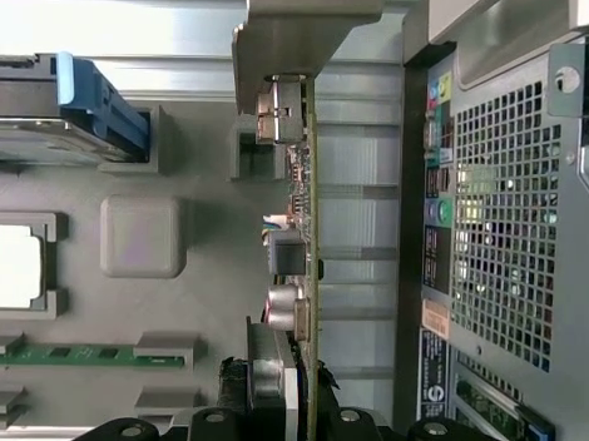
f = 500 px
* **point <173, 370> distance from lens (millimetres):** 306
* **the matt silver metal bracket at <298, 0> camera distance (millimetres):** 94
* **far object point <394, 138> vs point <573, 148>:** point <394, 138>
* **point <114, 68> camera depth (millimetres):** 303
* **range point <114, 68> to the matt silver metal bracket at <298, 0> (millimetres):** 245
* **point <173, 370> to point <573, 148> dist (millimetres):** 246
